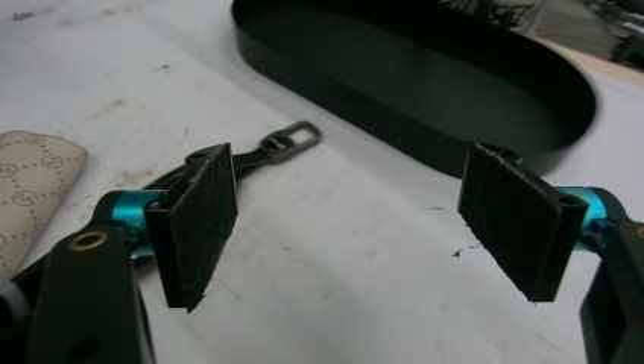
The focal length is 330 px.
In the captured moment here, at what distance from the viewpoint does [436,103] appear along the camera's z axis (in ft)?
0.834

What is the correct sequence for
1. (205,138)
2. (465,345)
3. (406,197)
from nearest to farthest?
1. (465,345)
2. (406,197)
3. (205,138)

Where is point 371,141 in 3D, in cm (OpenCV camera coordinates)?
(3.4, -2.7, 22.6)

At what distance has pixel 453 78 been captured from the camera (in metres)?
0.277

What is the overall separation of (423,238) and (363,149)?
7.2 cm

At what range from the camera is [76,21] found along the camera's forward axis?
30.6 centimetres

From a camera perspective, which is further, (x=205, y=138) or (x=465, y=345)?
(x=205, y=138)

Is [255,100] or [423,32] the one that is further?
[423,32]

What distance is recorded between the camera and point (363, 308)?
155 mm

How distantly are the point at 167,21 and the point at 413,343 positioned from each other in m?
0.339

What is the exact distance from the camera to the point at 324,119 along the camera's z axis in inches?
9.39

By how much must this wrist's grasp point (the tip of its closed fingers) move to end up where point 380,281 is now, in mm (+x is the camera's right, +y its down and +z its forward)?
(20, 43, 51)

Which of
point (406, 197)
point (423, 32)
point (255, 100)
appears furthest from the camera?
point (423, 32)

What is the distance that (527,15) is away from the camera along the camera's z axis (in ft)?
5.402

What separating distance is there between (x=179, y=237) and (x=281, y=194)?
122mm

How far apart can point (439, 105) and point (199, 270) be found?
0.226 meters

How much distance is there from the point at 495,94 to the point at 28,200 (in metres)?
0.313

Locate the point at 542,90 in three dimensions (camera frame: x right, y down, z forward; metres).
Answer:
(0.176, -0.073, 0.261)

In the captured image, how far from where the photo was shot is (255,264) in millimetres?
166

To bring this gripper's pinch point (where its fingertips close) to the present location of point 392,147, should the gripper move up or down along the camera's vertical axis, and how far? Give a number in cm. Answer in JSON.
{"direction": "up", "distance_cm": 2.9}

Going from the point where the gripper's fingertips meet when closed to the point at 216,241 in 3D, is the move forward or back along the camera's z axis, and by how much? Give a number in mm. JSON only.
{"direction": "back", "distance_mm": 22}

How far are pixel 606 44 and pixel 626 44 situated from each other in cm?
7.4

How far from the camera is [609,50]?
1574mm

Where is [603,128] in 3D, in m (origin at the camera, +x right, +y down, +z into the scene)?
(0.213, -0.041, 0.248)

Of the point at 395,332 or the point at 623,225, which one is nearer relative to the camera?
the point at 623,225

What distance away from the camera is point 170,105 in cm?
23.9

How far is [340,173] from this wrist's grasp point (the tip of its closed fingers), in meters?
0.095
